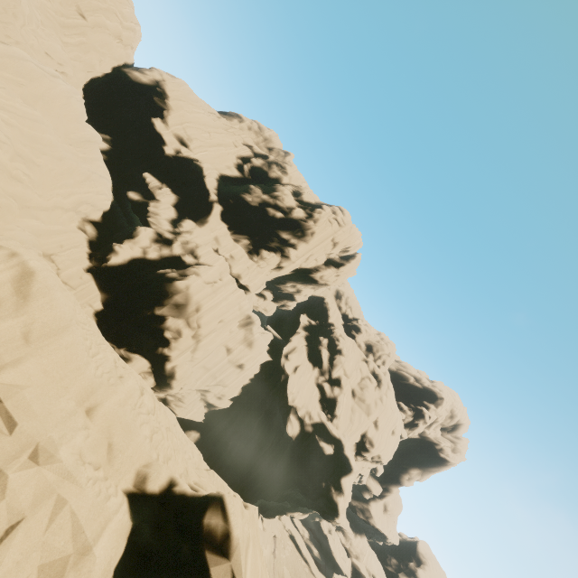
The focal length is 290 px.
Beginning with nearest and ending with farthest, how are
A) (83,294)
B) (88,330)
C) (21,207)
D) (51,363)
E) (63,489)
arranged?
(63,489) < (51,363) < (88,330) < (21,207) < (83,294)

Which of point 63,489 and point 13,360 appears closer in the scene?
point 63,489

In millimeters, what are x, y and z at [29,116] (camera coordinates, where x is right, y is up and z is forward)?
(-20397, 13586, 22703)

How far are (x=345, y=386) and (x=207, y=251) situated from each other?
1174 inches

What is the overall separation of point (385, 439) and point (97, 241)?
49.0m

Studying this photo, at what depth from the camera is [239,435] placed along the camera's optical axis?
36.0 m

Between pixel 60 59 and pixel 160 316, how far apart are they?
29186mm

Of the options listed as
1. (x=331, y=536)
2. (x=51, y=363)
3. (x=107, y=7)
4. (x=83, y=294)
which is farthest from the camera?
(x=331, y=536)

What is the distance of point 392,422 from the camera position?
4916 cm

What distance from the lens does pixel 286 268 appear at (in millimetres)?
39344

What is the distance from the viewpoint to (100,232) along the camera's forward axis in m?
29.6

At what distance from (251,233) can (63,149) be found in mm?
20000

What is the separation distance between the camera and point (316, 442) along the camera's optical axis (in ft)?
121

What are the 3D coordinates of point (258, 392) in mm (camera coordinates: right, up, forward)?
(-4197, -14346, 40094)

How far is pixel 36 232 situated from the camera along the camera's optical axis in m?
24.5

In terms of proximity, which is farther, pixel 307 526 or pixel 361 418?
pixel 307 526

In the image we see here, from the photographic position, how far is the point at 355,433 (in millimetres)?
42875

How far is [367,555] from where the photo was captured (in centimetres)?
6994

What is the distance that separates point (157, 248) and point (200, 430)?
2215 centimetres

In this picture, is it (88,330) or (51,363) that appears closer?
(51,363)

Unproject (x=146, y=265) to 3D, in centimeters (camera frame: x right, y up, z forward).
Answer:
(-1472, 238, 2991)

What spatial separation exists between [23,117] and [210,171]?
1830cm

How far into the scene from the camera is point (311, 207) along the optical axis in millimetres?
39938
